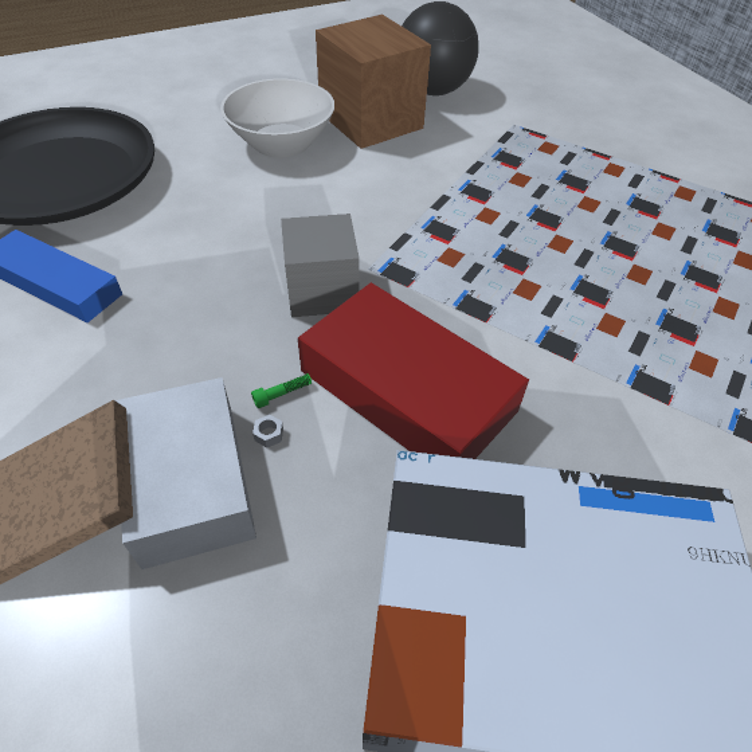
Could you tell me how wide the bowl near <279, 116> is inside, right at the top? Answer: Around 7.7 cm
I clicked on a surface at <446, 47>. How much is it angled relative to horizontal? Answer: Around 65 degrees
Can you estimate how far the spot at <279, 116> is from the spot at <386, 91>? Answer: Around 8.8 cm
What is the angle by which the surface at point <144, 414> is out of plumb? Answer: Around 90 degrees
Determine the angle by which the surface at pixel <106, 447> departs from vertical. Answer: Around 67 degrees
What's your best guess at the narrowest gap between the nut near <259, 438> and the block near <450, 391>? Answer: Around 3.1 cm
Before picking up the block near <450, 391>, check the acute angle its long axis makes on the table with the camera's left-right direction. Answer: Around 41 degrees
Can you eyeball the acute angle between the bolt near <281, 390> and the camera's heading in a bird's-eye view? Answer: Around 60 degrees
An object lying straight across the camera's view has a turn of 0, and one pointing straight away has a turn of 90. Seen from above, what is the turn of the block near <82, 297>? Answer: Around 30 degrees
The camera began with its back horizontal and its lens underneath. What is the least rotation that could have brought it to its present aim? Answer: Around 39 degrees
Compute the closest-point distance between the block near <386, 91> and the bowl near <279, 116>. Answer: Around 0.6 cm
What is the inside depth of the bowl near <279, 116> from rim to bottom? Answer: Around 2.6 cm
